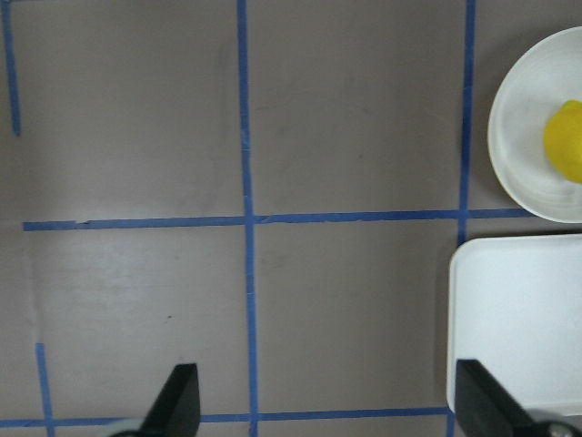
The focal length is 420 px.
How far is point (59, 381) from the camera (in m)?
0.50
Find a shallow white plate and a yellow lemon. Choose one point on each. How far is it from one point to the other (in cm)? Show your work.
Shallow white plate: pixel (544, 79), depth ~ 44.5 cm
Yellow lemon: pixel (562, 134), depth ~ 41.0 cm
Gap in the image plane ~ 6.5 cm
Depth gap = 44.5 - 41.0 = 3.5 cm
Straight-line distance = sqrt(gap in the image plane**2 + depth gap**2) = sqrt(6.5**2 + 3.5**2) = 7.4 cm
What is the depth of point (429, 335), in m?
0.49
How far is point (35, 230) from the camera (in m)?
0.47
